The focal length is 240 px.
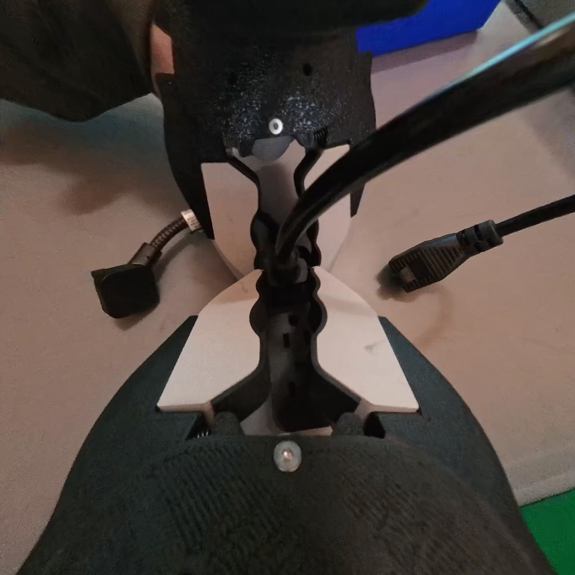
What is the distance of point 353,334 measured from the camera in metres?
0.086

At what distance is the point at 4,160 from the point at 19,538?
30.2cm

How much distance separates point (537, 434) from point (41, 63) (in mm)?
402

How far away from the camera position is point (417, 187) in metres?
0.221

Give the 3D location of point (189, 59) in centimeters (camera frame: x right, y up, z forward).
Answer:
(-3.7, 8.5, 9.0)

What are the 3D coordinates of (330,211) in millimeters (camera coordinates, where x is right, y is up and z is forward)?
(25, 45, 141)

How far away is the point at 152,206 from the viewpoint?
0.702 feet

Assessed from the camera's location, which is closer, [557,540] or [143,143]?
[557,540]

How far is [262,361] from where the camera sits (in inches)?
2.97

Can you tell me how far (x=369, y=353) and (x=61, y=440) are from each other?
21.3 centimetres

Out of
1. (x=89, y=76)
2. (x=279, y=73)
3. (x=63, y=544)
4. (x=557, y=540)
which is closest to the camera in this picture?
(x=63, y=544)

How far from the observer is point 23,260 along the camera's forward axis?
0.653 ft

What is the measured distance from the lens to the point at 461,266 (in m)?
0.199

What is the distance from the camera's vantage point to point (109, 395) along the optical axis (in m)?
0.170

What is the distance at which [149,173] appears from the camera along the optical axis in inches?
8.80

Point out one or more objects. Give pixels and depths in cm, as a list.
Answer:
- power strip (290, 361): 16.9 cm

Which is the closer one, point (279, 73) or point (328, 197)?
point (328, 197)

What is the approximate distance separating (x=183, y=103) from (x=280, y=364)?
153 mm
